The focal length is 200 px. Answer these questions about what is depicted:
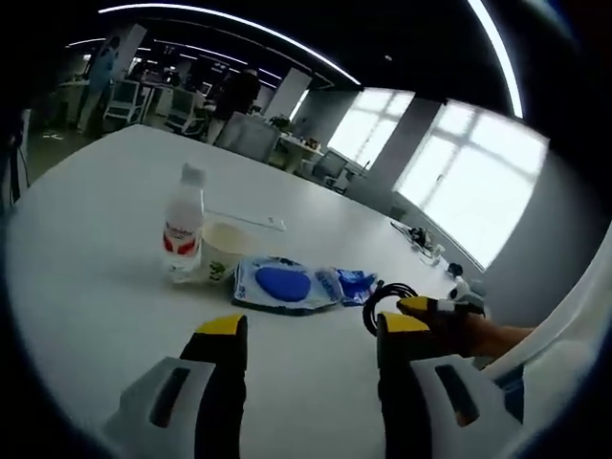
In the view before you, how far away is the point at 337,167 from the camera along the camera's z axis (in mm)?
3039

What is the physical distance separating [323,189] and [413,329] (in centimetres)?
111.8

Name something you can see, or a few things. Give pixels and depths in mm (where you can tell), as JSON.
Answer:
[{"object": "white table", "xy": [105, 287]}, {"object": "smaller blue wrapper", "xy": [355, 284], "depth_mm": 447}, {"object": "paper cup", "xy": [223, 251], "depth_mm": 243}, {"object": "blue-and-white packet", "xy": [282, 285], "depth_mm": 347}, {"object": "red label", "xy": [185, 247], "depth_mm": 213}]

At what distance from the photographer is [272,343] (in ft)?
0.816

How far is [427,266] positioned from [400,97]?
3404mm

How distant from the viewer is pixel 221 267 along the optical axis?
257 mm

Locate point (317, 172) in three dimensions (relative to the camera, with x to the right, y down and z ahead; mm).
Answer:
(83, -869, 3113)

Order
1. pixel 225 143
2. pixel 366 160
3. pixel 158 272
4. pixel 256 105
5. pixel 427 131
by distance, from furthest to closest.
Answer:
pixel 256 105, pixel 366 160, pixel 427 131, pixel 225 143, pixel 158 272

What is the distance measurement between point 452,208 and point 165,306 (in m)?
2.636

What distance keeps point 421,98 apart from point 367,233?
3.034 m

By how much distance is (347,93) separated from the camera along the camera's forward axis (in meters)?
4.310

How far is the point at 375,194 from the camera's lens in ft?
5.552

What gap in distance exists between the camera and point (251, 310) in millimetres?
282

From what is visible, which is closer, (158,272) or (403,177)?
(158,272)

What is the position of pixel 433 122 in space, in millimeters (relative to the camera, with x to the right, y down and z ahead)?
(1761, -1525, 2262)

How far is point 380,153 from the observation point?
304.3 cm

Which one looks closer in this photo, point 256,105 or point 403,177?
point 403,177

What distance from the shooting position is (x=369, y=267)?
61.9 centimetres
